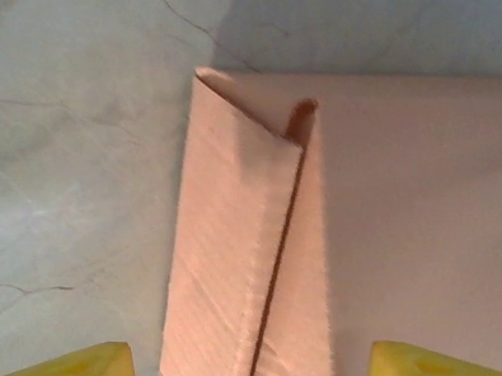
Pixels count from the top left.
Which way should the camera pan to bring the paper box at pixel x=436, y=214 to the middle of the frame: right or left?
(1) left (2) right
(2)
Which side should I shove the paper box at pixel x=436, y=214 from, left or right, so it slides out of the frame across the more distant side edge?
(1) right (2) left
(1)
